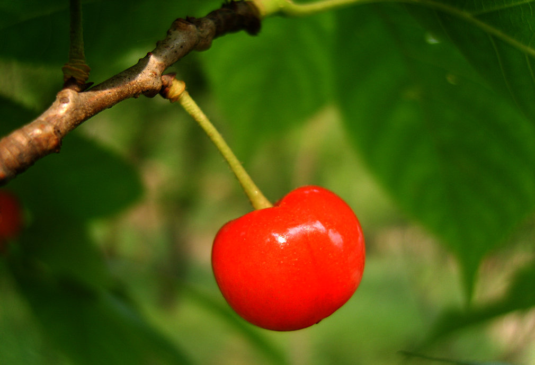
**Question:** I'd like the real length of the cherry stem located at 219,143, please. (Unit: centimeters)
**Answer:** Around 1.7 centimeters

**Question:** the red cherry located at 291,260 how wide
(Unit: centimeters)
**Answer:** Around 1.6 centimeters

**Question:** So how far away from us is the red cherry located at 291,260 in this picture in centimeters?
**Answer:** Around 6.9 centimeters

